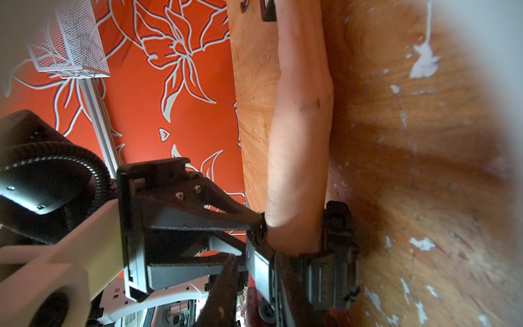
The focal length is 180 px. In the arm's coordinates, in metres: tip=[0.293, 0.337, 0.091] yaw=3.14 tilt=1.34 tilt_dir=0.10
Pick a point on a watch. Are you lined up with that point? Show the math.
Watch: pixel (336, 255)
Where the gripper would land if it went straight down: (315, 249)
Offset right in the image ≈ 0.006 m
Offset up in the image ≈ 0.001 m
Image right, in the arm's axes = (cos(yaw), sin(yaw)) = (cos(3.14), sin(3.14)) = (-1.000, 0.002)
Image up, in the arm's axes = (-sin(yaw), cos(yaw)) = (-0.002, -1.000)
Move = offset right × image right + offset up × image up = 0.006 × (-1.000, 0.002) + 0.001 × (-0.002, -1.000) = (-0.006, -0.001) m
Goal = tip + move = (0.293, 0.337) + (-0.006, -0.001) = (0.287, 0.336) m
Distance to move = √((-0.006)² + (-0.001)²) = 0.006 m
Lined up (within 0.02 m)? 0.006 < 0.02, so yes
